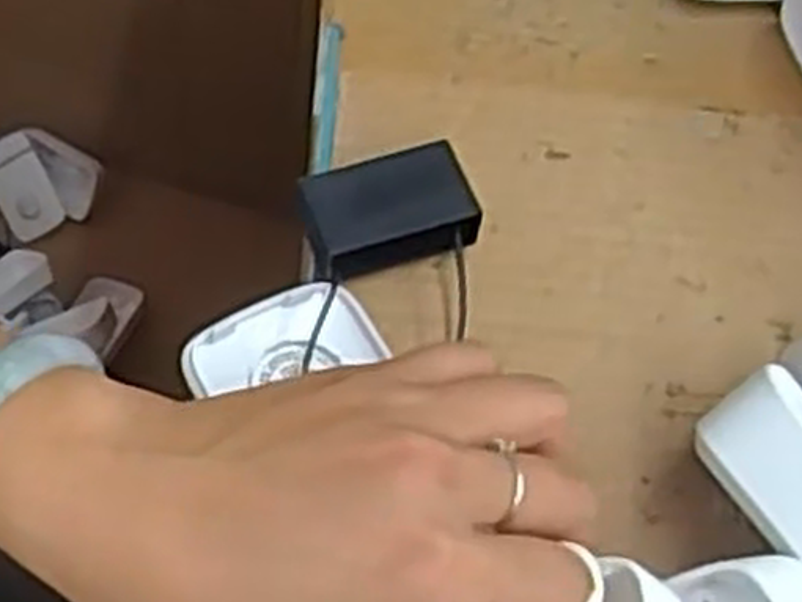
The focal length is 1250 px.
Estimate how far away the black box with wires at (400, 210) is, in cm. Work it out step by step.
Edge pixels: (306, 236), (474, 190)
Physical size ≈ 5.2 cm
Apparent size = √((474 - 306)² + (236 - 190)²) = 174 px
Depth = focal length × physical size / apparent size = 1250 × 5.2 / 174 = 37.4 cm
